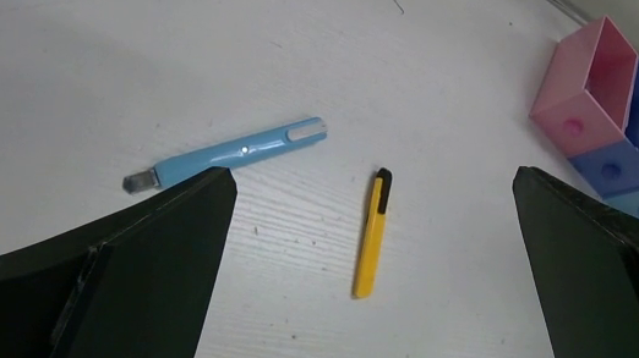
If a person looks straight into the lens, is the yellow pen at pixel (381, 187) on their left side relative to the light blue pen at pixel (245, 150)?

Yes

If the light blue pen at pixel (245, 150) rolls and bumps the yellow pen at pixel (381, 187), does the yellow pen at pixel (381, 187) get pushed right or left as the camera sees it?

Right

